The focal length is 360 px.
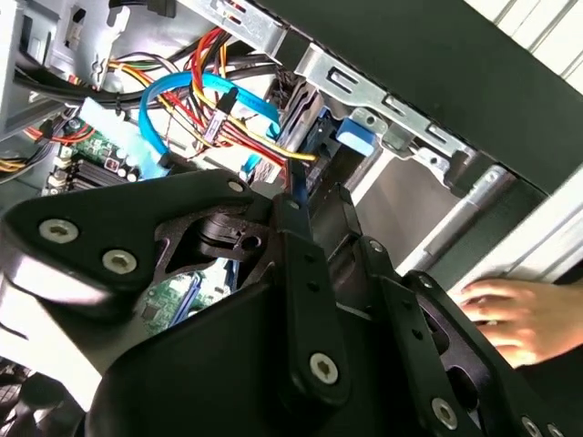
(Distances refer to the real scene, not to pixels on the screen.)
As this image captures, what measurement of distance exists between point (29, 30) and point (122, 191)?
0.917ft

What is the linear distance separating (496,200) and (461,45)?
71 mm

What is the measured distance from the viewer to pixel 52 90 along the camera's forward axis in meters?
0.216

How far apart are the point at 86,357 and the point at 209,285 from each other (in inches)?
13.52

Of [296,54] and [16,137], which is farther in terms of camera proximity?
[16,137]

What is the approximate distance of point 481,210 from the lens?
0.166 meters

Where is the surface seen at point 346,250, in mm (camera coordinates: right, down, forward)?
(19, 12, 125)

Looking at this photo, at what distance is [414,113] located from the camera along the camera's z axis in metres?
0.145

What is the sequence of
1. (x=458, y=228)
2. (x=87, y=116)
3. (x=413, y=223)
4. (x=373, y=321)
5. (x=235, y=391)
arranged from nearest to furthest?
(x=235, y=391), (x=373, y=321), (x=87, y=116), (x=458, y=228), (x=413, y=223)

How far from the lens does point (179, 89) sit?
239 mm

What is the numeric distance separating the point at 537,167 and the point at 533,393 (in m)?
0.101

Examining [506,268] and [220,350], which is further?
[506,268]

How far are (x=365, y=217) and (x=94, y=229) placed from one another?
0.258 m

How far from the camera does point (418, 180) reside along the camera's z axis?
0.249 metres

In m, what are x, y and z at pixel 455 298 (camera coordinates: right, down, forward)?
(0.197, 0.098, 0.429)

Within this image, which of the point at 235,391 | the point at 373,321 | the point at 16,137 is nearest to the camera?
the point at 235,391

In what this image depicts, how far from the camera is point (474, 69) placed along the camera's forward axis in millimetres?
132

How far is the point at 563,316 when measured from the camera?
38.9 centimetres

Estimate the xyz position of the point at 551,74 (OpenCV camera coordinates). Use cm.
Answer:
(9.8, -5.3, 13.3)

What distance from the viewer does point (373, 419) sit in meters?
0.068

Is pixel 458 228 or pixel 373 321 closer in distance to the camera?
pixel 373 321

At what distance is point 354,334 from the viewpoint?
0.283ft

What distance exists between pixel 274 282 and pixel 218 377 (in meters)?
0.031
